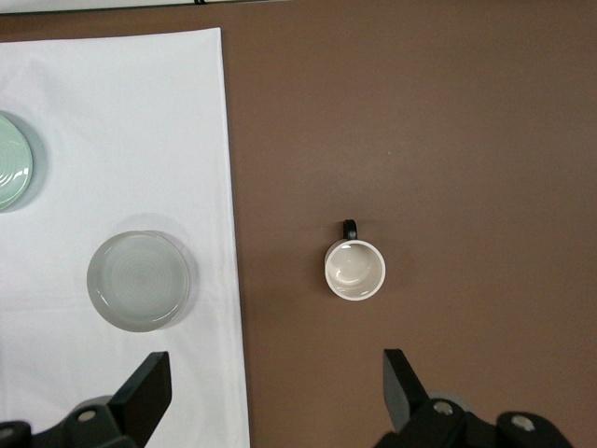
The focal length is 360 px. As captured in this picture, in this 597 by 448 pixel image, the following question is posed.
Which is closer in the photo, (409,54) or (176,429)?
(409,54)

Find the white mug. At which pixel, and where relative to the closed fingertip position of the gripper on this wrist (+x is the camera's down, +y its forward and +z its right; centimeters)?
(354, 271), offset (2.2, 48.5, 10.8)

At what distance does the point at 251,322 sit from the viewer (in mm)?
663

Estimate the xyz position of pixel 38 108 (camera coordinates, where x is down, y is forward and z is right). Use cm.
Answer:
(-21.2, 64.9, -47.6)

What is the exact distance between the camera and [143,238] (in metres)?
0.645

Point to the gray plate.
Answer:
(139, 282)

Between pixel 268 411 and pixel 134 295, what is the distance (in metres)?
0.326

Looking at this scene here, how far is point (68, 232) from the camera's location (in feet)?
2.165

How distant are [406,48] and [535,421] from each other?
66.1cm

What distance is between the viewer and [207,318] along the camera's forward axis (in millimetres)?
662

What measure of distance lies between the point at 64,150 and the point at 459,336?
0.797 m

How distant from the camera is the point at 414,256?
0.652 metres

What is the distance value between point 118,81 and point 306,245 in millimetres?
450

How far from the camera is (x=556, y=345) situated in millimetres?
653

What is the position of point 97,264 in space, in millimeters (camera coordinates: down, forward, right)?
(70, 639, -362)

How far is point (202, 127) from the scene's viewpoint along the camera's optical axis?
64.5 centimetres

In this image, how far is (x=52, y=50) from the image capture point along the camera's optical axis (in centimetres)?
64.4
